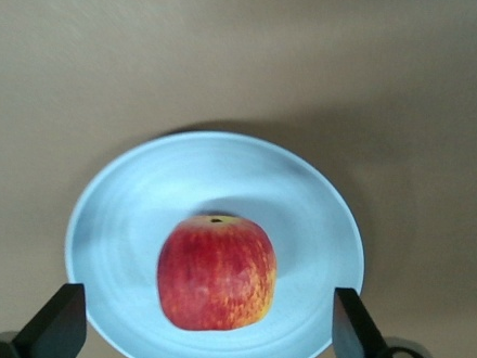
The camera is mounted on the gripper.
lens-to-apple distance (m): 0.216
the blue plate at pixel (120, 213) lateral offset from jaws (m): left 0.068
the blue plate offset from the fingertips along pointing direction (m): 0.123
